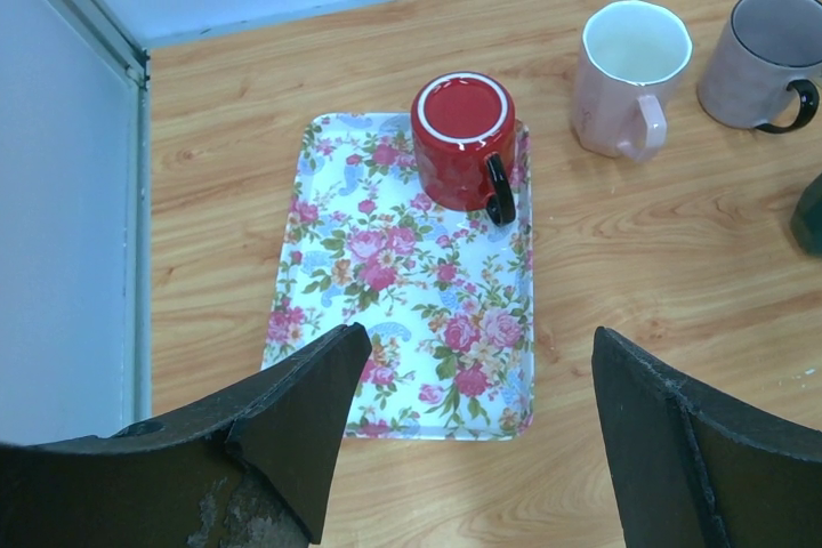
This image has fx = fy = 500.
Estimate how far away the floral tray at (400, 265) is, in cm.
42.5
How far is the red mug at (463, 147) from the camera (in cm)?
40.9
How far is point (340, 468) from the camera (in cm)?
37.2
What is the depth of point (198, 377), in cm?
40.1
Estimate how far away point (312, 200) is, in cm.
45.5
